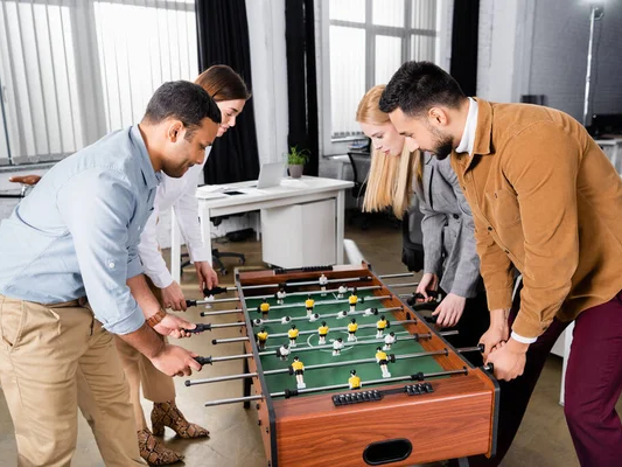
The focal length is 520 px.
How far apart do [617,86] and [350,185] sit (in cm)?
673

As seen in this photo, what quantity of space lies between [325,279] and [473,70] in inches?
226

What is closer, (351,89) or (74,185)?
(74,185)

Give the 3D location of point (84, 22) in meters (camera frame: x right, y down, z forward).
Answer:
(-1.97, -1.83, 4.50)

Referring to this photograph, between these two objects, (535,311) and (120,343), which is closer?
(535,311)

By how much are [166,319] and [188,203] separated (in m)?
0.70

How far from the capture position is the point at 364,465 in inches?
46.6

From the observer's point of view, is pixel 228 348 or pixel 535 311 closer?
pixel 535 311

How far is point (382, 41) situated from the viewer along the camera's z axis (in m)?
6.69

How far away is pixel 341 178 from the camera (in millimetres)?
6430

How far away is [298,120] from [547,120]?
4686 millimetres

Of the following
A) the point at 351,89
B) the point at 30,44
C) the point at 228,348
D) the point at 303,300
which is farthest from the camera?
the point at 351,89

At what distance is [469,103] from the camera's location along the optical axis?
4.25 feet

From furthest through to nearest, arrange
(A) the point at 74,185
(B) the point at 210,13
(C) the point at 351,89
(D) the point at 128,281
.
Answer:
(C) the point at 351,89, (B) the point at 210,13, (D) the point at 128,281, (A) the point at 74,185

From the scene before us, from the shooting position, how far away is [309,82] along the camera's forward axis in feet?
18.9

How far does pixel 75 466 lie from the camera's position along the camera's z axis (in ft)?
6.68

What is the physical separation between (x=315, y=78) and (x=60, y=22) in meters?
2.59

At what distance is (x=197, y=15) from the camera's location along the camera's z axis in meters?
5.00

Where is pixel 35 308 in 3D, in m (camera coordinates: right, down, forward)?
(-0.70, 0.19, 1.31)

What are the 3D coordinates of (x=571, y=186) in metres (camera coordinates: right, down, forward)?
(0.57, -0.10, 1.15)

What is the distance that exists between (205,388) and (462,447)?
64.0 inches

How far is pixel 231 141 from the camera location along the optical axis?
541cm

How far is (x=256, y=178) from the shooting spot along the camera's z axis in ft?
18.7
